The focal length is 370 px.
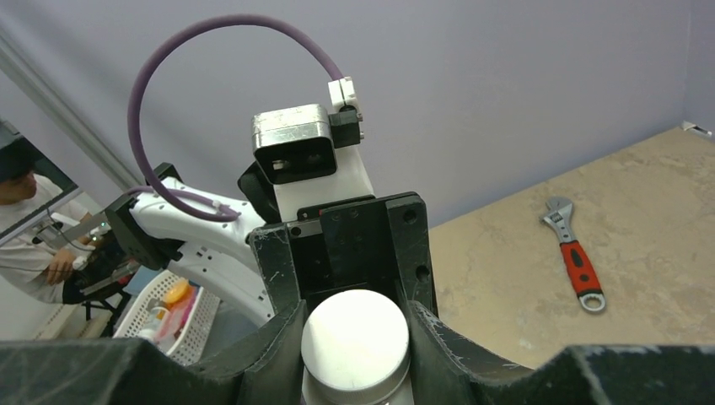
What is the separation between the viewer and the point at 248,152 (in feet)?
2.331

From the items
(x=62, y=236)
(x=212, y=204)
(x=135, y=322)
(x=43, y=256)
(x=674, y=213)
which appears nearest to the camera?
(x=212, y=204)

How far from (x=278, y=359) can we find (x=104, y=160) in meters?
0.765

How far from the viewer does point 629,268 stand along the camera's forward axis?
0.543m

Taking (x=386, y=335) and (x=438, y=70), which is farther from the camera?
(x=438, y=70)

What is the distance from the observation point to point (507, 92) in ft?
2.227

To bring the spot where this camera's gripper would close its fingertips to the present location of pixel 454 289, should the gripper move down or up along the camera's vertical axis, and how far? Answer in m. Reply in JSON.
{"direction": "down", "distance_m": 0.112}

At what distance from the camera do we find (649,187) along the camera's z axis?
63.4cm

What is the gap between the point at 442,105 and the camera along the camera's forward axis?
26.96 inches

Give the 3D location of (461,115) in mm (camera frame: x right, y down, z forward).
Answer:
(186, -175, 697)

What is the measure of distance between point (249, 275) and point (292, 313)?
1.421 feet

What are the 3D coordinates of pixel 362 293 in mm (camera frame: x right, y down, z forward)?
(-1, 31, 130)

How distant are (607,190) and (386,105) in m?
0.439

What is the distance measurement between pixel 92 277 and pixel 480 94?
5.181 feet

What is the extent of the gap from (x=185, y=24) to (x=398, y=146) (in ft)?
1.373

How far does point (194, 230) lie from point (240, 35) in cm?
35.3

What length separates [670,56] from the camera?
0.659 m

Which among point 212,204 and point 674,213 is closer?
point 212,204

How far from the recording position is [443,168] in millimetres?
757

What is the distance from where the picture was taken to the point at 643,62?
0.663 metres

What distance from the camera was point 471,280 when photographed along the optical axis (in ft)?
2.151

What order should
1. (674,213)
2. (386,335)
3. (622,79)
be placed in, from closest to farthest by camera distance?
(386,335), (674,213), (622,79)

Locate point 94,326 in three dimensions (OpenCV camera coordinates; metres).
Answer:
(-1.778, 0.785, 2.390)

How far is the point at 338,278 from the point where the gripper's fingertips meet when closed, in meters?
0.082

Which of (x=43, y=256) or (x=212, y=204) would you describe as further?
(x=43, y=256)

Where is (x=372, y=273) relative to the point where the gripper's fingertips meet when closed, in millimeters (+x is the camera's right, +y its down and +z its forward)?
(7, 5, 82)

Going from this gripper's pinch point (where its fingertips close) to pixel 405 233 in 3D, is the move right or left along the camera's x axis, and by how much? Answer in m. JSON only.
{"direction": "right", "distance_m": 0.026}
